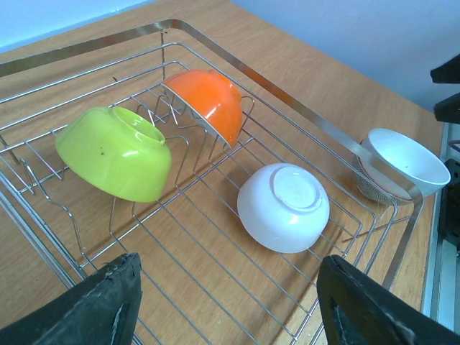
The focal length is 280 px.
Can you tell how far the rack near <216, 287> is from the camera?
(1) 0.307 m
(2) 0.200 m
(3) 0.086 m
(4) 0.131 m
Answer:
1
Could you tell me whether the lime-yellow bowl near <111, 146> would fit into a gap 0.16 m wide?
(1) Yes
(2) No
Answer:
1
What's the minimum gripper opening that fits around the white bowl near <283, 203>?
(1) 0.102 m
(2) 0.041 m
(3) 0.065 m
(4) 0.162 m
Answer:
1
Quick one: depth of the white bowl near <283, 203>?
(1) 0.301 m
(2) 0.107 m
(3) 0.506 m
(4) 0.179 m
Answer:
1
